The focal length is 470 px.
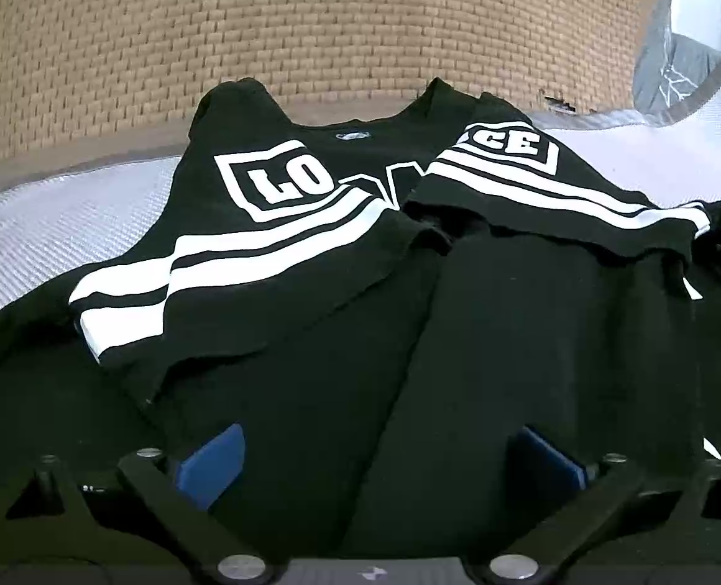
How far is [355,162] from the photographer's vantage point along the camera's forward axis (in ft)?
1.014

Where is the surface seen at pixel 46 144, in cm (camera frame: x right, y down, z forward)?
(-28.6, -13.9, 34.1)

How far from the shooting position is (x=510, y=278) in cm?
19.4

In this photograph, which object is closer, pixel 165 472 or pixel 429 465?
pixel 165 472

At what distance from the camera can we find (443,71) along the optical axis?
417mm

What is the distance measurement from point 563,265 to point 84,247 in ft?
0.840

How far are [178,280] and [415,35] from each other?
0.346m

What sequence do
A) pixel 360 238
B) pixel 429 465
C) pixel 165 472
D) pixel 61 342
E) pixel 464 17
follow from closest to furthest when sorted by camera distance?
pixel 165 472 < pixel 429 465 < pixel 61 342 < pixel 360 238 < pixel 464 17

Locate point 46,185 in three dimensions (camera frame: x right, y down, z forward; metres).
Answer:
(-0.255, -0.090, 0.312)

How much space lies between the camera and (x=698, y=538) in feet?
0.169

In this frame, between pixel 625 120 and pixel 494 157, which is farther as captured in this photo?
pixel 625 120

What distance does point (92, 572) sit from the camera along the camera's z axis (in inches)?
1.99

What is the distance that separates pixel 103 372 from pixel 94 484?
0.271 feet

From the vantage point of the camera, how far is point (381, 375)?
0.511ft

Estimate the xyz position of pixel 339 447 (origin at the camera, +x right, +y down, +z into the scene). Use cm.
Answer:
(-0.7, 4.5, 13.2)

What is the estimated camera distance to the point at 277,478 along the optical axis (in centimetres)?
12.3

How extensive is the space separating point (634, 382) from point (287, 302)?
135 millimetres

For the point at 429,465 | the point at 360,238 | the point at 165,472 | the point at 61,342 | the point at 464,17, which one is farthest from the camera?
the point at 464,17

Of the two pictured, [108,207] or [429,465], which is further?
[108,207]

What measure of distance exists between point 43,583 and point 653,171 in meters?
0.450

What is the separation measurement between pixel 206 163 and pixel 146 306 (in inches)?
4.94

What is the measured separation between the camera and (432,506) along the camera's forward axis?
0.112 metres

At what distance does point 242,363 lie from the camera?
0.514 feet
